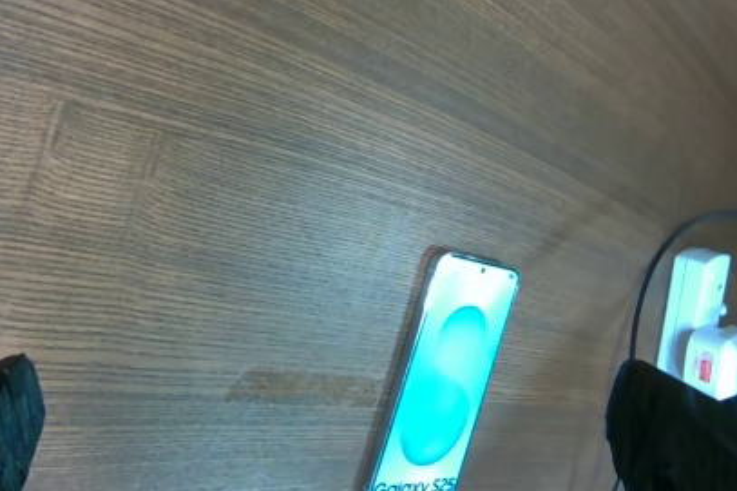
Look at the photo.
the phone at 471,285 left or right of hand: right
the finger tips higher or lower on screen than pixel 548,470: higher
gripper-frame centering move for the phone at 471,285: right by 76 millimeters, then down by 121 millimeters
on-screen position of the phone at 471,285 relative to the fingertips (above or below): above
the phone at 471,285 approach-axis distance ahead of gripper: 195 millimeters
